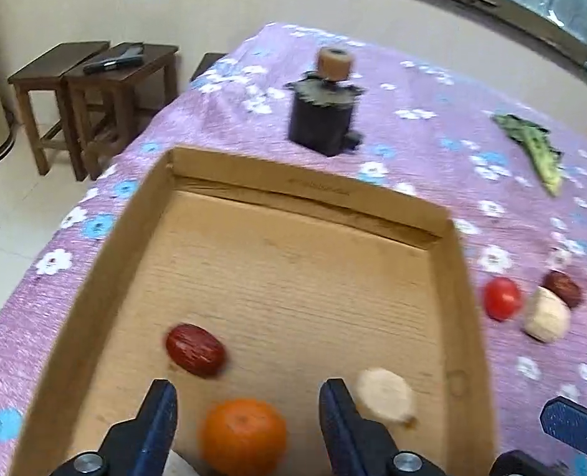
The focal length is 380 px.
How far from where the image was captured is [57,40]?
1266mm

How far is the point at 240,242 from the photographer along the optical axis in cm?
24.2

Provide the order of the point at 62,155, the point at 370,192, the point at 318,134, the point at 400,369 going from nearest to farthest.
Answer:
the point at 400,369 → the point at 370,192 → the point at 318,134 → the point at 62,155

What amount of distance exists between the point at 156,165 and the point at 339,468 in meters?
0.202

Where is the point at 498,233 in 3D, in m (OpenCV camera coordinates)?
(0.182, -0.010, 0.307)

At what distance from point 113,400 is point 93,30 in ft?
5.240

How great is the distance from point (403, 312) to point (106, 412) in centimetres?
18.2

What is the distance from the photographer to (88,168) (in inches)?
52.34

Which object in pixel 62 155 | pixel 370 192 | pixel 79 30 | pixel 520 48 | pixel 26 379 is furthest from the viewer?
pixel 62 155

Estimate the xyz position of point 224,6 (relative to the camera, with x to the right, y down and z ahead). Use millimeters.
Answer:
(-212, -821, 1156)

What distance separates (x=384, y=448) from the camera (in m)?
0.080

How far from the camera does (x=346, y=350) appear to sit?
0.675 ft

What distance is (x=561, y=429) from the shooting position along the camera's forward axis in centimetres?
12.7

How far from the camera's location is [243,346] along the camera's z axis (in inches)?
7.61

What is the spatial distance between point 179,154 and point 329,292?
0.132 metres

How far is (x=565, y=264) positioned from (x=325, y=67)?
275mm

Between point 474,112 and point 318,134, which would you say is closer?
point 318,134

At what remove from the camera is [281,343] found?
0.200 metres

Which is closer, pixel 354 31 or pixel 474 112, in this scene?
pixel 474 112

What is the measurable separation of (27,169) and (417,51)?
1.619 meters

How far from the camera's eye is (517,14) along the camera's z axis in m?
1.032

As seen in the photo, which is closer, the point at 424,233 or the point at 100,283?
the point at 100,283

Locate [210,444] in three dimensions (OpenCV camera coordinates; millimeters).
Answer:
(-31, 80, 132)
